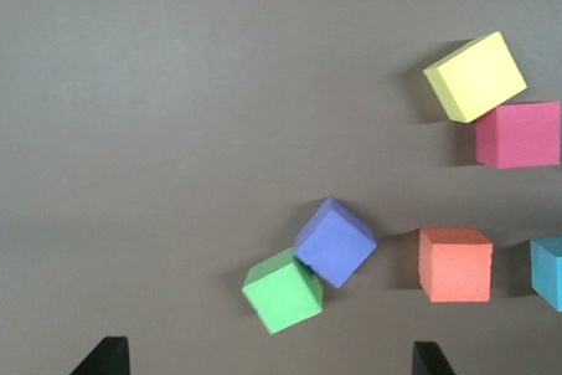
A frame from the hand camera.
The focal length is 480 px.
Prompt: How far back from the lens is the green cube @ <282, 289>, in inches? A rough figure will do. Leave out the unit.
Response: 19

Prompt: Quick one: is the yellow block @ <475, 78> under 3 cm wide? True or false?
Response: False

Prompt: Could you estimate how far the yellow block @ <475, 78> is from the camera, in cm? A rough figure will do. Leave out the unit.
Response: 45

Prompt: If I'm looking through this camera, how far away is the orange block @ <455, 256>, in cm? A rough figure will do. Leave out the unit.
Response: 48

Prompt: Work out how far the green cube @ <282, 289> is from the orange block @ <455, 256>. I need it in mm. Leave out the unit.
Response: 177

